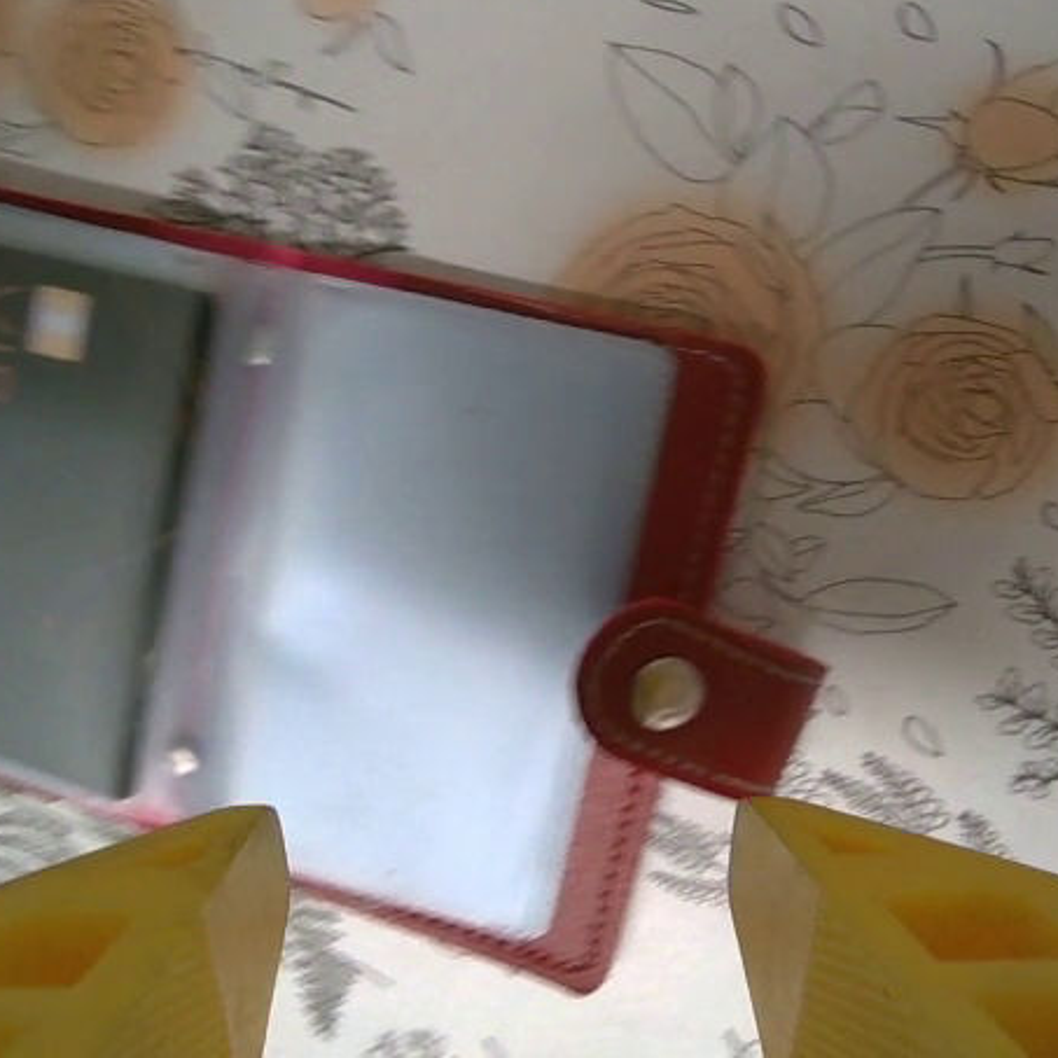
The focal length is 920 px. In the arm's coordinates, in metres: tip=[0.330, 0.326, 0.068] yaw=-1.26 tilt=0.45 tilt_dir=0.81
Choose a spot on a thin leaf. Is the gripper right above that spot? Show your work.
Thin leaf: at (867, 603)
Where the gripper would land: (579, 706)
Gap right in the picture ≈ 0.043 m
Gap up in the picture ≈ 0.017 m
Picture right, in the arm's axes = (cos(yaw), sin(yaw)) = (cos(-1.26), sin(-1.26)) = (0.306, -0.952)
Picture up, in the arm's axes = (-sin(yaw), cos(yaw)) = (0.952, 0.306)
Move = gap right × picture right + gap up × picture up = 0.043 × (0.306, -0.952) + 0.017 × (0.952, 0.306) = (0.029, -0.036) m
Goal = tip + move = (0.330, 0.326) + (0.029, -0.036) = (0.359, 0.290) m
Length of the move = √(0.029² + (-0.036)²) = 0.046 m
Lined up (within 0.02 m)? 0.046 ≥ 0.02, so no
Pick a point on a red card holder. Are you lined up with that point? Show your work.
Red card holder: at (757, 685)
Where the gripper would land: (579, 706)
Gap right in the picture ≈ 0.026 m
Gap up in the picture ≈ 0.009 m
Picture right, in the arm's axes = (cos(yaw), sin(yaw)) = (cos(-1.26), sin(-1.26)) = (0.306, -0.952)
Picture up, in the arm's axes = (-sin(yaw), cos(yaw)) = (0.952, 0.306)
Move = gap right × picture right + gap up × picture up = 0.026 × (0.306, -0.952) + 0.009 × (0.952, 0.306) = (0.017, -0.022) m
Goal = tip + move = (0.330, 0.326) + (0.017, -0.022) = (0.347, 0.304) m
Length of the move = √(0.017² + (-0.022)²) = 0.028 m
Lined up (within 0.02 m)? 0.028 ≥ 0.02, so no
